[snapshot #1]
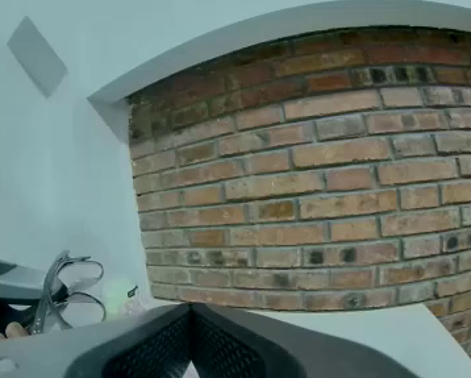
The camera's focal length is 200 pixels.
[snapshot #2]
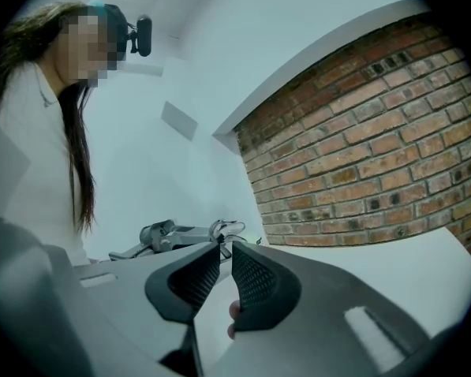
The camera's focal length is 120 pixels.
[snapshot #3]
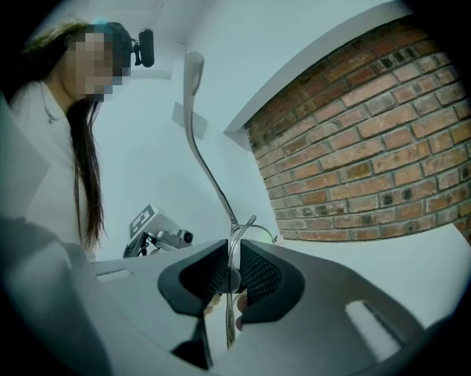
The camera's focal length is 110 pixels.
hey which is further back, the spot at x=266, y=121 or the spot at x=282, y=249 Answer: My answer is the spot at x=266, y=121.
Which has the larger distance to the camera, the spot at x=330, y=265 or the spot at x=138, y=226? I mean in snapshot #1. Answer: The spot at x=138, y=226 is further away.
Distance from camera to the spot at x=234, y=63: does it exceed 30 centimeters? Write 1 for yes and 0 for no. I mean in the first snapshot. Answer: 1
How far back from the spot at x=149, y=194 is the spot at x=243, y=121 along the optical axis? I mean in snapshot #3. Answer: The spot at x=243, y=121 is farther by 11.9 centimeters.
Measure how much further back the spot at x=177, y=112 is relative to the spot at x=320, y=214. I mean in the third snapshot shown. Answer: The spot at x=177, y=112 sits 11.5 centimeters further back.
